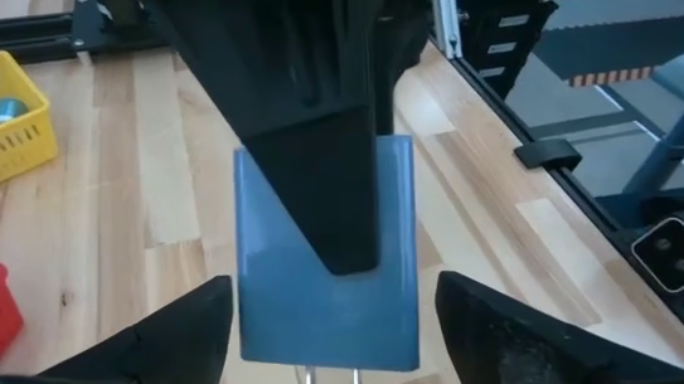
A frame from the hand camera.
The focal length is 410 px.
- Gripper needs to face the blue block at x=323, y=320. What's the shift across and up/down in mm? Leave out the unit. Positive means right and up.
= [-5, -1]
- How far is the blue block at x=323, y=320 from where the picture was taken in mm? Leave out the unit.
= 98
